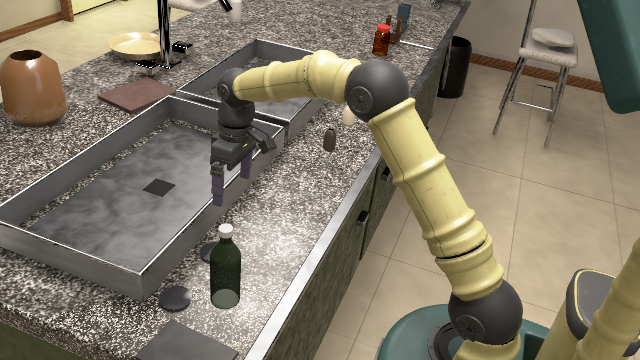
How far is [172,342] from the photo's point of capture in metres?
1.19

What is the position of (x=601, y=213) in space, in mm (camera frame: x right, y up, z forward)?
(1770, -211, 3479)

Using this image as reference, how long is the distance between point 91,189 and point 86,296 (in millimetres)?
432

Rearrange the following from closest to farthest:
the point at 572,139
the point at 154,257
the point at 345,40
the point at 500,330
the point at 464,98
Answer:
the point at 500,330 → the point at 154,257 → the point at 345,40 → the point at 572,139 → the point at 464,98

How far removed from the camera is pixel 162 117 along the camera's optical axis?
1960 millimetres

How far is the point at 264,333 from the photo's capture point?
4.053 ft

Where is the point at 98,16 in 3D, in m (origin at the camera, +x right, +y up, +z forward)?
(-2.179, 1.608, 5.444)

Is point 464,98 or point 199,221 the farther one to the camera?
point 464,98

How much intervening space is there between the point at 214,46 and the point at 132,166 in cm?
107.1

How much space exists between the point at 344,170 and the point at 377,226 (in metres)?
1.14

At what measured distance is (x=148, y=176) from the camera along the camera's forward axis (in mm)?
1702

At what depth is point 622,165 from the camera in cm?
402.5

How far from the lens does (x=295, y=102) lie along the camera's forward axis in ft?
7.30

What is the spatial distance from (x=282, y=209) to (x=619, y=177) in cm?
314.9

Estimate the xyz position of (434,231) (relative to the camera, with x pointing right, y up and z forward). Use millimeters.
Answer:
(174, -78, 843)

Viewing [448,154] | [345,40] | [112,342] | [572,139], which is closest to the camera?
[112,342]

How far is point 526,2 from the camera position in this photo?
507.0 cm

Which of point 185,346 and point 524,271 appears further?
point 524,271

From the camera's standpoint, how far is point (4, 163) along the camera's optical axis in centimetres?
168.1

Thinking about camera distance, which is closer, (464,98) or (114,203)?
(114,203)

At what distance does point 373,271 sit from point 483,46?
3.40 m

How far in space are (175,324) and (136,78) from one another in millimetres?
1330

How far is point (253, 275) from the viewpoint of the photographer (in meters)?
1.40
